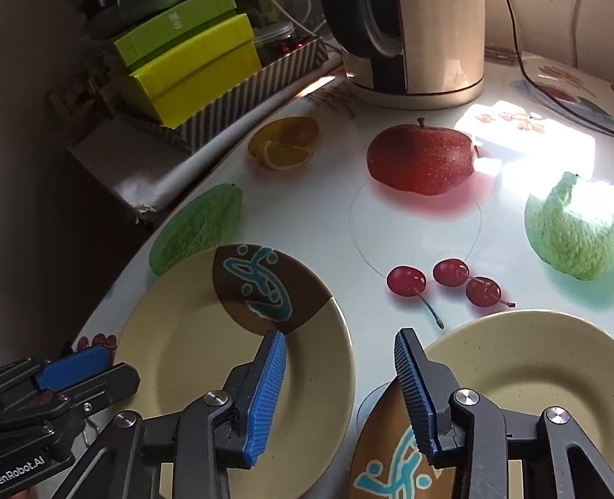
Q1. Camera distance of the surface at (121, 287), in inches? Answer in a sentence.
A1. Seen from the camera, the surface at (121, 287) lies at a depth of 8.8 inches.

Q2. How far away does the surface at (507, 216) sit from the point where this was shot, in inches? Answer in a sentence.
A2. The z-distance from the camera to the surface at (507, 216) is 6.4 inches.

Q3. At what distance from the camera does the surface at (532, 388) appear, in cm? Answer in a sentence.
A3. Along the camera's viewing axis, the surface at (532, 388) is 10.2 centimetres out.

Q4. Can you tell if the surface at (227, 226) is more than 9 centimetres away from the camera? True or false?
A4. True

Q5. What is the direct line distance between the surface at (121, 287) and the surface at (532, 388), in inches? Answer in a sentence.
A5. The Euclidean distance from the surface at (121, 287) to the surface at (532, 388) measures 11.1 inches.

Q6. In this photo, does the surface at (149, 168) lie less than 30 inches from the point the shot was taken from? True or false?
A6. True

